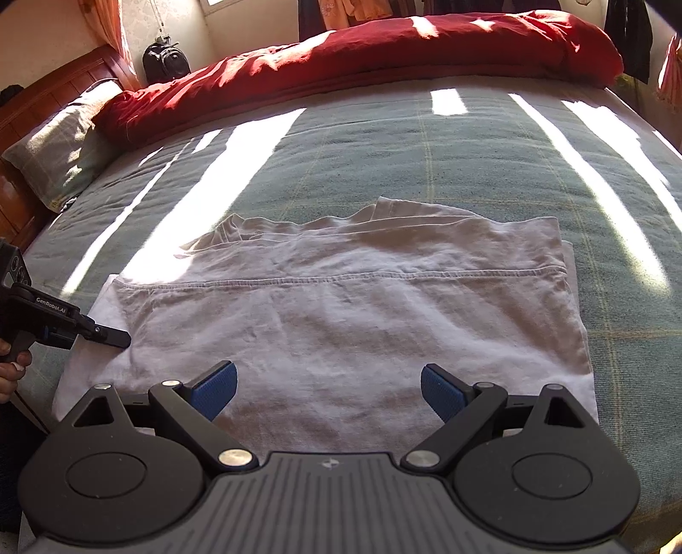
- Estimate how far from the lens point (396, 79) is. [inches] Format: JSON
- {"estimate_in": 24.6}
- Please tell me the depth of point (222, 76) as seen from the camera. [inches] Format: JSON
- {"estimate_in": 29.6}
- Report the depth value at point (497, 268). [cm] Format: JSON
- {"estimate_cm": 21.7}
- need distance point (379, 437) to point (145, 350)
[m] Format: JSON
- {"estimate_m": 0.220}
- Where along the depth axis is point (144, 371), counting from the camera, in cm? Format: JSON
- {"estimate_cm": 24.1}
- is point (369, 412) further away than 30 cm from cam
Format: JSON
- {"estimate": false}
